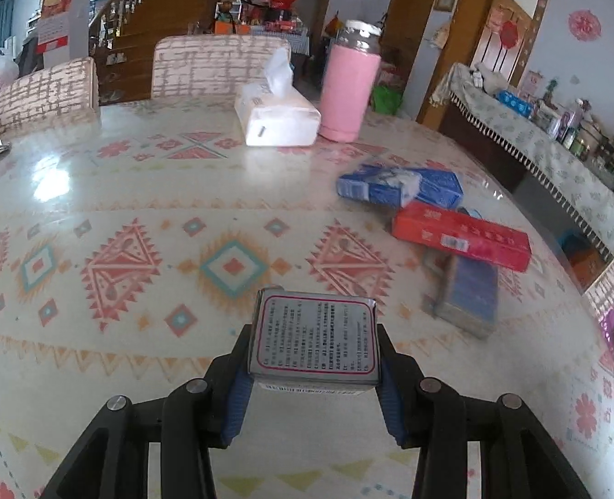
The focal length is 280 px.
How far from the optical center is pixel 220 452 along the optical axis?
11.5 centimetres

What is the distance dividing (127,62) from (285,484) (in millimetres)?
3651

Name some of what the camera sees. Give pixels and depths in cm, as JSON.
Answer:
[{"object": "small box", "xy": [315, 335], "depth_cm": 9.8}]

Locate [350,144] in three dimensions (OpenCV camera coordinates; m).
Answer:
(0.066, -0.162, 0.407)

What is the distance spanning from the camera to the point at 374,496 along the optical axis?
0.351ft

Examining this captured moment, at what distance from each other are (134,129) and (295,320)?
42.5 centimetres

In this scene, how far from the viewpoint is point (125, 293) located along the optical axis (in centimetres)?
17.0

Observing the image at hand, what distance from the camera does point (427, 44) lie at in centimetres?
210.9

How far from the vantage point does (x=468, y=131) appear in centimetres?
128.1

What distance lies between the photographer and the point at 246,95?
0.342 m

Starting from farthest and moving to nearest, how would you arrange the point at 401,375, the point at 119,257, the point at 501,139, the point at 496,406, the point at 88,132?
the point at 501,139 → the point at 88,132 → the point at 119,257 → the point at 401,375 → the point at 496,406

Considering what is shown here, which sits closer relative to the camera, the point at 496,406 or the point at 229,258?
the point at 496,406

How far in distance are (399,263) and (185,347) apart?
7.29 inches

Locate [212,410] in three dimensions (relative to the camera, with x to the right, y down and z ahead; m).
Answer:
(-0.028, 0.047, 0.070)

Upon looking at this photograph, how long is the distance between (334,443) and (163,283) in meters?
0.154

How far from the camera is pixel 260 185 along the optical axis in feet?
0.934

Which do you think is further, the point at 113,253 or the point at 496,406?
the point at 113,253

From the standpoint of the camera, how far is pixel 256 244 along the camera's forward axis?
226mm
